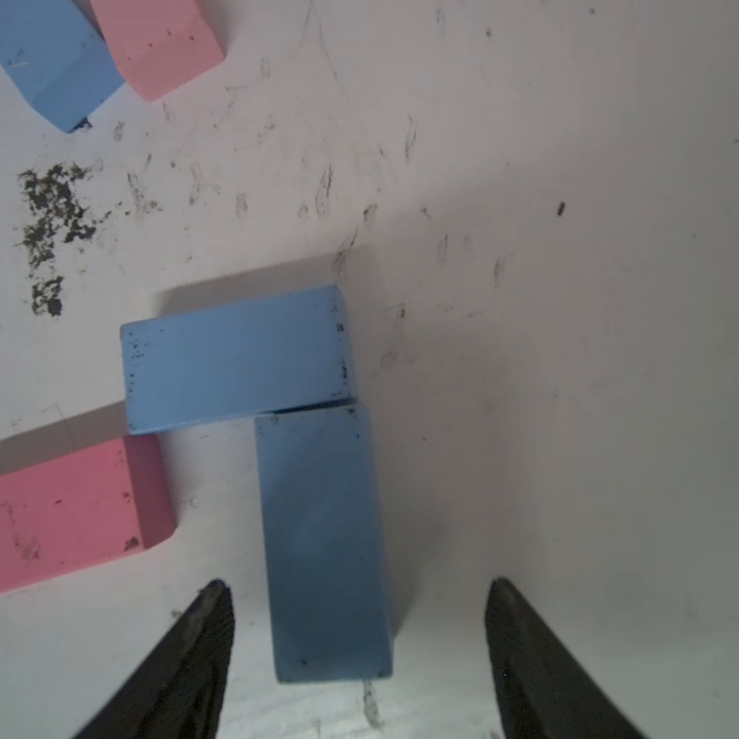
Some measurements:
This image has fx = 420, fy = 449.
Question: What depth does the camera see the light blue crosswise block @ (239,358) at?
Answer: 10.9 centimeters

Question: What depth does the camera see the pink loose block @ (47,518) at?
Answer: 11.0 centimeters

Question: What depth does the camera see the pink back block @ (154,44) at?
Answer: 12.0 centimeters

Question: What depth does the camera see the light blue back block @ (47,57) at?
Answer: 12.4 centimeters

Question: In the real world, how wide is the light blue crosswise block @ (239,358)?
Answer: 2.8 centimeters

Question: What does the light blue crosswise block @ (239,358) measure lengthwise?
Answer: 6.1 centimeters

